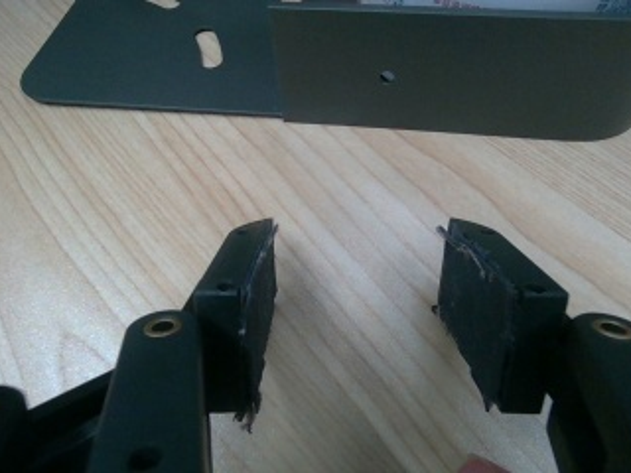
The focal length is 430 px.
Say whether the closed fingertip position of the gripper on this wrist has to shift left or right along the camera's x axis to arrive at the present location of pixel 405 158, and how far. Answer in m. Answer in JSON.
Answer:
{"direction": "right", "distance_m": 0.019}

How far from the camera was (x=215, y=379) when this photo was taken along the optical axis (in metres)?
0.070

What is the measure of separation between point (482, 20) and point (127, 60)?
128 millimetres

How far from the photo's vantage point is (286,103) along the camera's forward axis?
0.136 meters

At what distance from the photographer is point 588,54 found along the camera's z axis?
0.110 meters

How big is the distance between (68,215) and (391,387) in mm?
105

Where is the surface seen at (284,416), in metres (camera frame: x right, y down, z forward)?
(-0.007, 0.041, 0.098)

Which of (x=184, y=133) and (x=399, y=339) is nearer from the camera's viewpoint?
(x=399, y=339)

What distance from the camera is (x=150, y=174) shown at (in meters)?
0.136

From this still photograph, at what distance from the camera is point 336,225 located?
123 millimetres

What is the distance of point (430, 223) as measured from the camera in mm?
122

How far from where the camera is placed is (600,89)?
0.119m

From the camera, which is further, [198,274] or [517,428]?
[198,274]

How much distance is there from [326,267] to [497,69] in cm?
7.2

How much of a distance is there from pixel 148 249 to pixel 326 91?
0.070 metres

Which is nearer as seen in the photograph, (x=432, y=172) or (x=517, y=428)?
(x=517, y=428)

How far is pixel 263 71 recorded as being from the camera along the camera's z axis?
15.6cm

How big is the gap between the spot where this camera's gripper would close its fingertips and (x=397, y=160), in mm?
41

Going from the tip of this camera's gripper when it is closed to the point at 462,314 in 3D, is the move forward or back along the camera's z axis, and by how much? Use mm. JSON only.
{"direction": "back", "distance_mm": 30}

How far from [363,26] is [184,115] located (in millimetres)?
70

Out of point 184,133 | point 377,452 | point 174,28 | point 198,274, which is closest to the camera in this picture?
point 377,452

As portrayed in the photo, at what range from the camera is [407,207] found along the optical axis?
0.125m

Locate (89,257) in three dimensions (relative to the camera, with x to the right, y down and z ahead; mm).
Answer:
(-64, 6, 121)

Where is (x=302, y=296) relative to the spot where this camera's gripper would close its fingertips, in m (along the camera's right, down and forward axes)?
(-0.013, 0.009, 0.000)

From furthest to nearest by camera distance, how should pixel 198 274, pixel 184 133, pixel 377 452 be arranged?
pixel 184 133 > pixel 198 274 > pixel 377 452

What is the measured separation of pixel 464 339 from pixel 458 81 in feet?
0.251

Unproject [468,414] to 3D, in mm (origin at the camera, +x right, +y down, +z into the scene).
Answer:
(34, 40, 96)
